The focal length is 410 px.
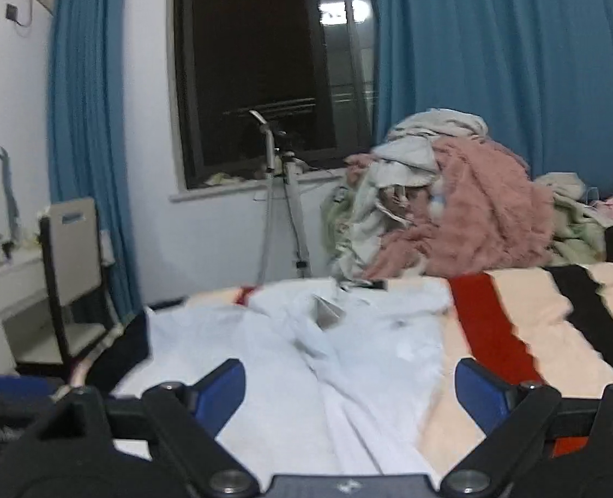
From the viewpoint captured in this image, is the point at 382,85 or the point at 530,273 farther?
the point at 382,85

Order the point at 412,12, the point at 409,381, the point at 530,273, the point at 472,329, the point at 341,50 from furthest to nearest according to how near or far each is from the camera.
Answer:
the point at 341,50 → the point at 412,12 → the point at 530,273 → the point at 472,329 → the point at 409,381

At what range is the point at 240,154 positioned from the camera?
81.59 inches

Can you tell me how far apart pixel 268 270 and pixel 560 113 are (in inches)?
65.03

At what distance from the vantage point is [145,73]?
6.294ft

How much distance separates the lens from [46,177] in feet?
6.284

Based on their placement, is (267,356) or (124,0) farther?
(124,0)

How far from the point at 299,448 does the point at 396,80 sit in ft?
5.579

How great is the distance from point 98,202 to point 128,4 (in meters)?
1.143

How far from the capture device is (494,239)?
121.2 centimetres

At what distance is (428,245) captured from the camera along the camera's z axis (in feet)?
4.300

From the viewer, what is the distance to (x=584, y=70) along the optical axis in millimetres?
1573

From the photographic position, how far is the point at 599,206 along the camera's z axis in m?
1.394

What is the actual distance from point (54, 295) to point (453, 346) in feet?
4.399

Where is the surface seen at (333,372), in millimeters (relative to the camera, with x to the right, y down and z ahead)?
(33, 160, 505)

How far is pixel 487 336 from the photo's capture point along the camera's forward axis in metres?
0.560

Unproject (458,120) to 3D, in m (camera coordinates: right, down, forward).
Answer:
(0.573, -0.502, 1.425)

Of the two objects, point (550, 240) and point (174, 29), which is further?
point (174, 29)

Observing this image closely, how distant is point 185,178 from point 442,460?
78.50 inches

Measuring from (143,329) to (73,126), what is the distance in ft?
5.679

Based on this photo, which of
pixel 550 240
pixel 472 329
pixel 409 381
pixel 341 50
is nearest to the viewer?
pixel 409 381

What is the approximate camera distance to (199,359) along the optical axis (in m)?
0.587

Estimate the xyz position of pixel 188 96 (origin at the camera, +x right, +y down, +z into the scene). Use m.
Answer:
(-0.648, -0.817, 2.009)
